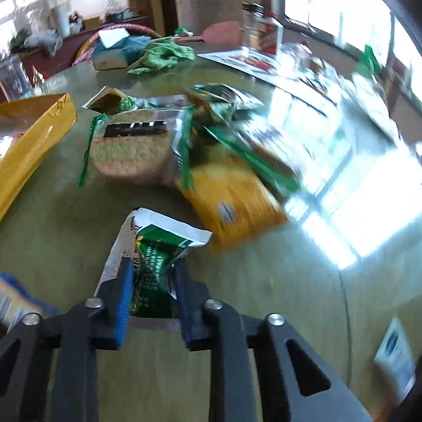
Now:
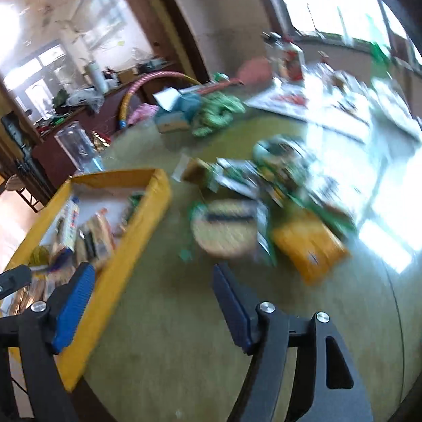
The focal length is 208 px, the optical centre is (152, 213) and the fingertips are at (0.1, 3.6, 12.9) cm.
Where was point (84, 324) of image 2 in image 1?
out of view
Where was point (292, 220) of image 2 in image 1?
[210, 163]
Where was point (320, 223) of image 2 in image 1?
[247, 170]
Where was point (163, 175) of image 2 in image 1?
[68, 100]
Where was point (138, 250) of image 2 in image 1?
[22, 174]
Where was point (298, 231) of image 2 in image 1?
[213, 174]
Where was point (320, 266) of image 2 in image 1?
[236, 225]
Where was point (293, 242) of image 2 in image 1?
[202, 186]
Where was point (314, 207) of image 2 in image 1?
[240, 147]
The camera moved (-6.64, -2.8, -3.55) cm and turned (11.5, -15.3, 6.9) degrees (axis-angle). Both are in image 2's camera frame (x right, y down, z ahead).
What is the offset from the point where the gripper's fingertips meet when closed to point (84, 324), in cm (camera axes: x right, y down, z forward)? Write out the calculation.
In image 1: out of view, so can't triangulate
Estimated depth ≈ 17.8 cm
Right of the camera ≈ -6.7 cm
Down from the camera ≈ 11.1 cm
From the fingertips = (right, down, depth) - fingertips = (-6.7, 11.1, 17.8) - (0.1, 3.6, 12.9) = (-6.8, 7.5, 4.9) cm
If I closed now, would that point be between the fingertips? no
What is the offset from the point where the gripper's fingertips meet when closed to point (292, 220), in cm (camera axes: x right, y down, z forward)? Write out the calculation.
In image 1: (210, 163)
Lens distortion: too large to triangulate
Estimated depth ≈ 18.0 cm
Right of the camera ≈ 14.6 cm
Down from the camera ≈ 0.7 cm
From the fingertips = (right, down, depth) - fingertips = (14.6, 0.7, 18.0) - (0.1, 3.6, 12.9) = (14.5, -2.9, 5.1) cm
If I closed now, would that point be between the fingertips? no
